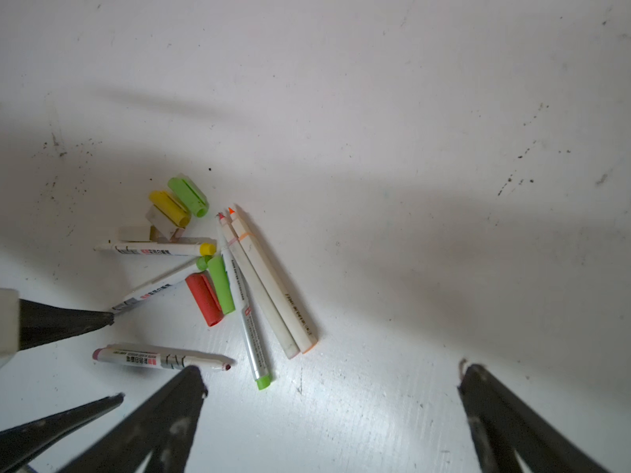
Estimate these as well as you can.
(1) In standard image coordinates, where y grows downward, which of the green pen cap at (182, 186) or the red pen cap at (198, 283) has the larger y value? Answer in JSON.
Solution: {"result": "the red pen cap"}
(2) After a quarter turn to the right, which edge would the red pen cap at (198, 283) be closer to, the bottom or top? Answer in JSON.
Solution: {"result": "top"}
